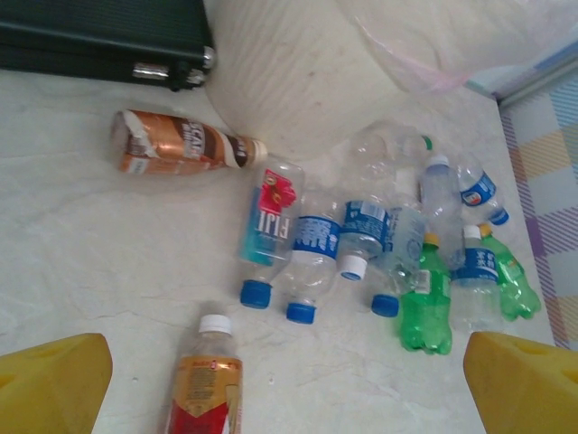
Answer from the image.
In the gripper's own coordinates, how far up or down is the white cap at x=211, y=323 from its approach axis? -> 6.4 in down
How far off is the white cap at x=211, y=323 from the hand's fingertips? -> 10.2 in
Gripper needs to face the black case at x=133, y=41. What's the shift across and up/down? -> 5.6 in to the left, 3.0 in up
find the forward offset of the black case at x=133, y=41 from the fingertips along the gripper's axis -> 12.1 in
